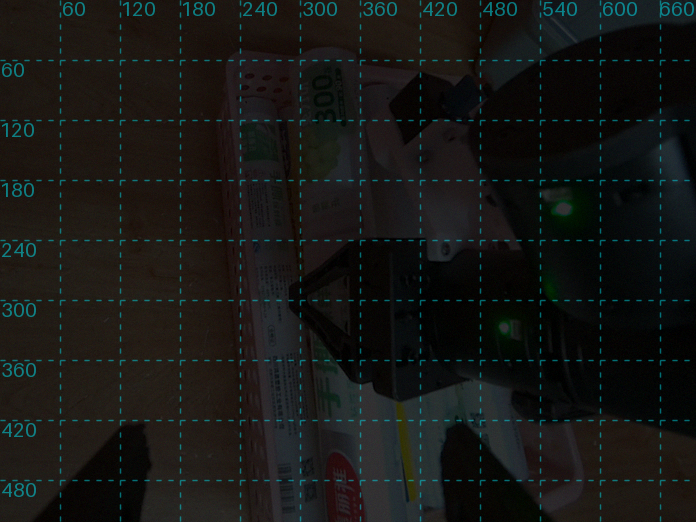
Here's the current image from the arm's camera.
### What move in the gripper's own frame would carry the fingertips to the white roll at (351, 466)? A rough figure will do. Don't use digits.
right thirty-six millimetres, down one hundred forty-five millimetres and forward ninety millimetres

